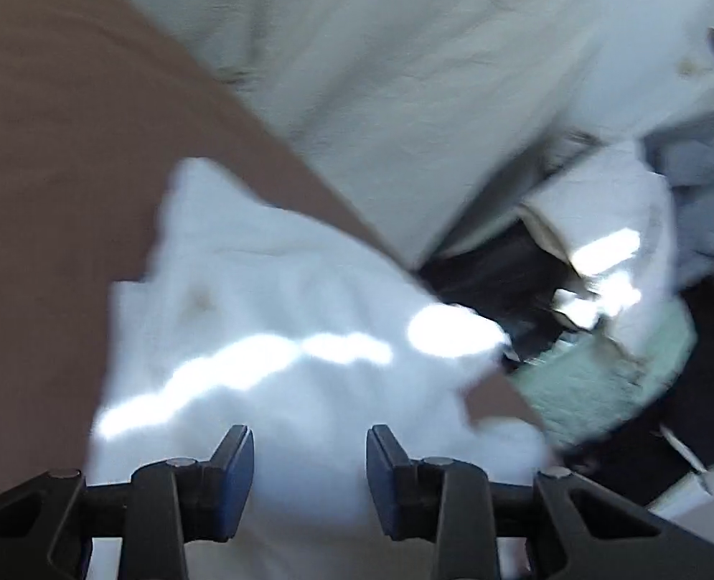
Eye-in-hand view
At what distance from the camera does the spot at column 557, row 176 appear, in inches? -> Somewhere near 42.5 inches.
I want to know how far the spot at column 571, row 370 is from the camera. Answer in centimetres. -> Maybe 125.6 centimetres.
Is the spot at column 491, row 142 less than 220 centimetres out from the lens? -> Yep.
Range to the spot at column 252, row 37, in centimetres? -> I'd estimate 76.5 centimetres.
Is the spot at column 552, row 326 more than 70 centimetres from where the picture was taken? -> Yep.
